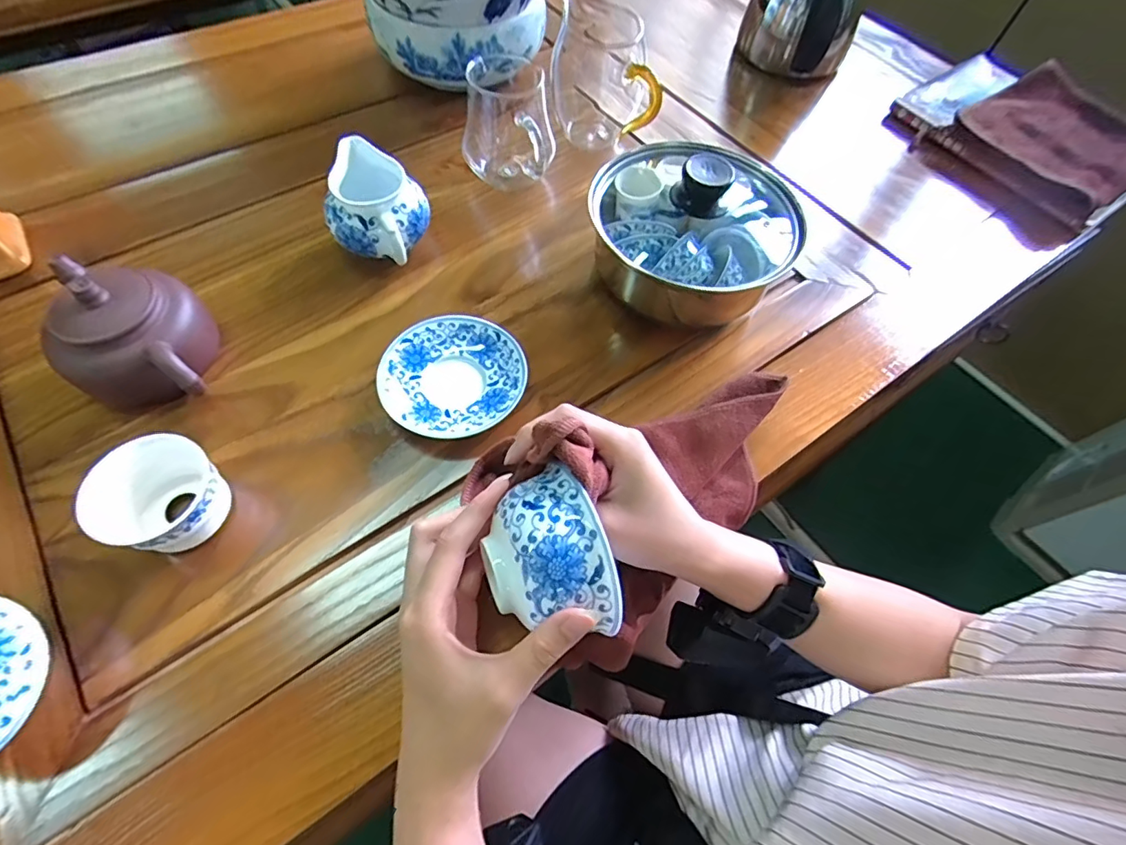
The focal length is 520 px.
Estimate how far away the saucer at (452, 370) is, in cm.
38.1
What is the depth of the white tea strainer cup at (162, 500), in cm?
30.9
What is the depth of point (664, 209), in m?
0.37
